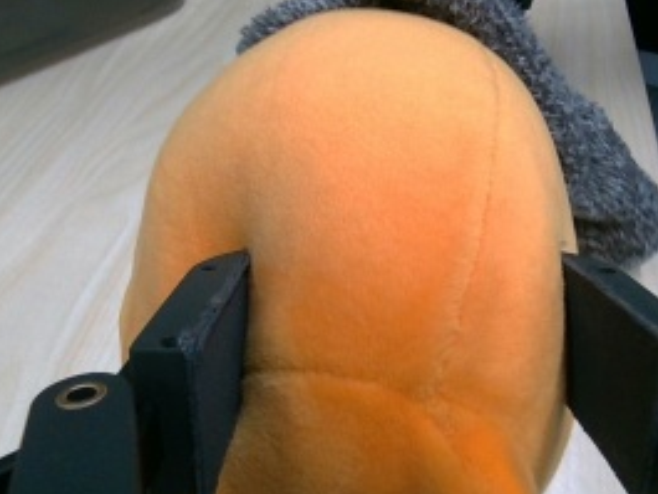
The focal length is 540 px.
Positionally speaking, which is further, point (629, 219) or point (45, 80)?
point (45, 80)

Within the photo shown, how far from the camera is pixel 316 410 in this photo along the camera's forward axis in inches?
3.23

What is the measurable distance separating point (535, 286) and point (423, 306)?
19 millimetres

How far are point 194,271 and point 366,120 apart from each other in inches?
1.46

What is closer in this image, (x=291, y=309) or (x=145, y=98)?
(x=291, y=309)

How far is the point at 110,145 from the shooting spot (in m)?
0.27

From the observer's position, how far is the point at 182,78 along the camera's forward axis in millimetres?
302

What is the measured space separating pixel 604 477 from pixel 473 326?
12.1 centimetres

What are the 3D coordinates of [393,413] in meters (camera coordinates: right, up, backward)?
(0.010, -0.024, -0.078)

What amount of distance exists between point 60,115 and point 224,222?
0.755 feet

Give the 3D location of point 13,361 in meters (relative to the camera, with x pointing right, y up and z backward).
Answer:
(-0.111, -0.041, -0.194)

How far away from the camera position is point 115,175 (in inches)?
10.01

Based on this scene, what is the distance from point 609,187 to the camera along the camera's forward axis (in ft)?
0.59

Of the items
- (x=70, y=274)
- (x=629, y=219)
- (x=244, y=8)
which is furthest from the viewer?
(x=244, y=8)

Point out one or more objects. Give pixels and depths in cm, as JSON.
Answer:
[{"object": "orange plush toy", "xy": [373, 229], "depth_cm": 8.3}]

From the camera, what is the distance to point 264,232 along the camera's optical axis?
0.09 m

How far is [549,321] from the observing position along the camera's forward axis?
85 millimetres

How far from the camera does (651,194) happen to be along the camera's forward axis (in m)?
0.18
